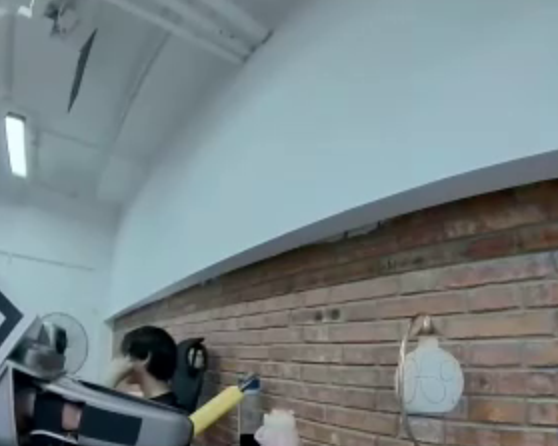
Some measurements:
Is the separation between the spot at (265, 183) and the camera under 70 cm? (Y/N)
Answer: N.
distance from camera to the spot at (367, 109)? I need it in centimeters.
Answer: That's 79.3 cm.
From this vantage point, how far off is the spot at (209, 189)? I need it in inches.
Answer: About 61.9 in.
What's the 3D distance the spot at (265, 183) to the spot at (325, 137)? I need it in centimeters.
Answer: Somewhere around 28.8 cm.
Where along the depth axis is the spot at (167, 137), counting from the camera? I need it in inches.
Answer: I'd estimate 127.3 in.
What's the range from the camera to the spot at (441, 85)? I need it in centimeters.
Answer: I'd estimate 61.9 cm.
